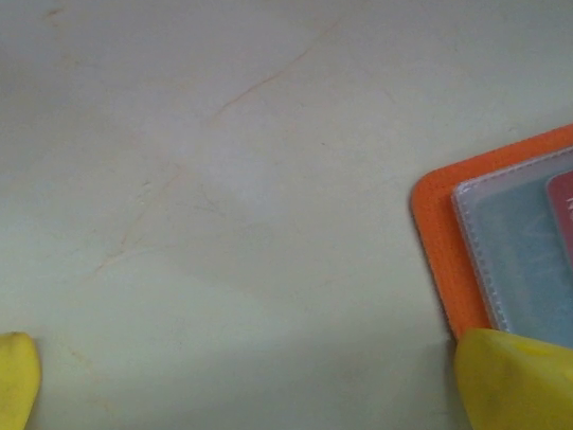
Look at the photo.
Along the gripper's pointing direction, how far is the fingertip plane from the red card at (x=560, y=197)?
20 millimeters from the fingertips.

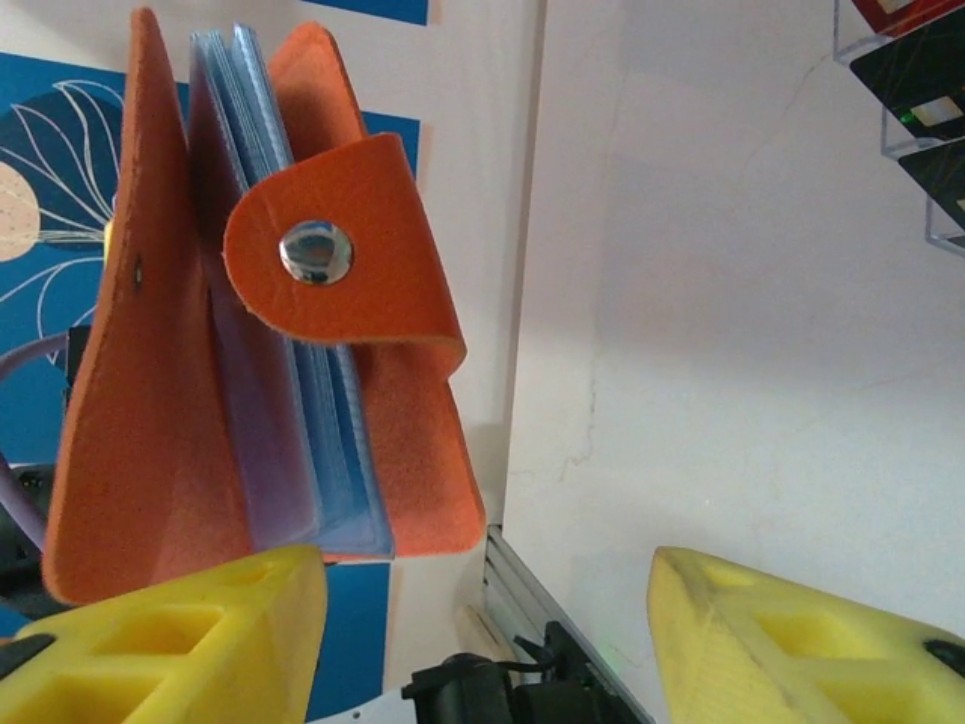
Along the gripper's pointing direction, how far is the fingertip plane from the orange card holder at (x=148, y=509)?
9 millimeters from the fingertips.

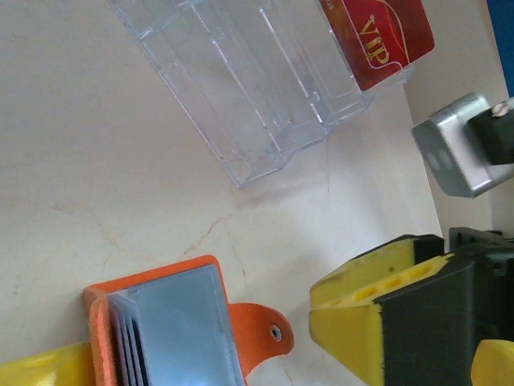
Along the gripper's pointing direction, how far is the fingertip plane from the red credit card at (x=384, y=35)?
185 millimeters from the fingertips.

